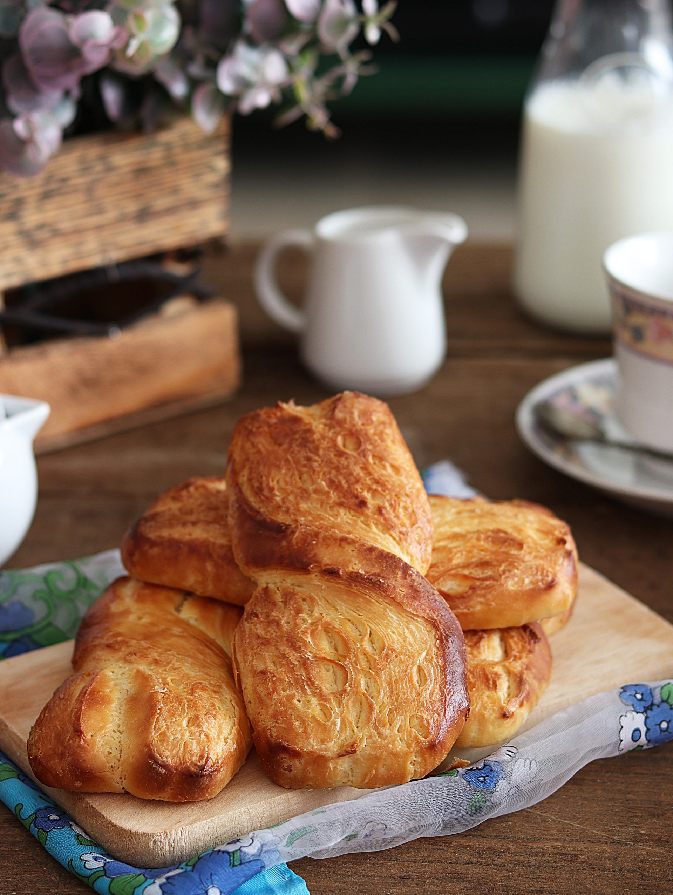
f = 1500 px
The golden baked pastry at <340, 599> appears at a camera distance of 0.433 meters.
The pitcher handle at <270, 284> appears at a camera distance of 0.740 meters.
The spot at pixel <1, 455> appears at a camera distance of 0.518 meters.
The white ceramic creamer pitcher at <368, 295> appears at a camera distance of 0.676 meters.
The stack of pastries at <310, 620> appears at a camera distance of 0.431 meters.
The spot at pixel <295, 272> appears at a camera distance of 0.849 meters.
